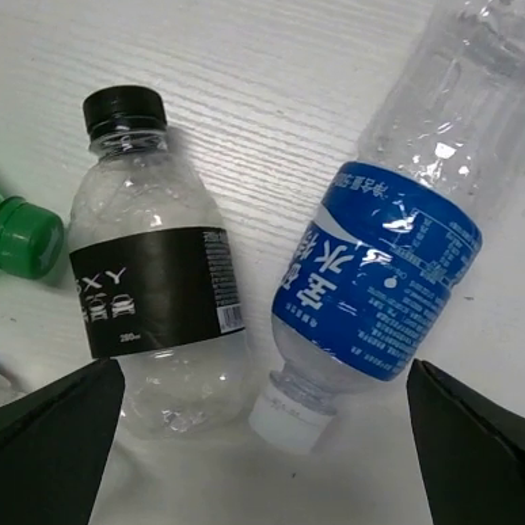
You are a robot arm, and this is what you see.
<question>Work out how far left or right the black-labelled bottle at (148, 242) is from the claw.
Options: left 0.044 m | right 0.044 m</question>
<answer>left 0.044 m</answer>
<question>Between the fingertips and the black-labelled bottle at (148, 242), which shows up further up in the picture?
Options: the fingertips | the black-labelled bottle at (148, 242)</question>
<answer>the black-labelled bottle at (148, 242)</answer>
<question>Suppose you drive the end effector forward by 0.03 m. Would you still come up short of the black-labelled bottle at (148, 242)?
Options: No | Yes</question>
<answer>Yes</answer>
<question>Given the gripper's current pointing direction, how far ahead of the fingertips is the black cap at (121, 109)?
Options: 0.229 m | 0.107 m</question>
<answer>0.107 m</answer>
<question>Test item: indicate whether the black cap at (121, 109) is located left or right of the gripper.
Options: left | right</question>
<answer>left</answer>
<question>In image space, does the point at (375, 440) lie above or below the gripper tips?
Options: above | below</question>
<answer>below</answer>
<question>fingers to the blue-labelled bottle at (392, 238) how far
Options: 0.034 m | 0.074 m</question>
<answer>0.074 m</answer>
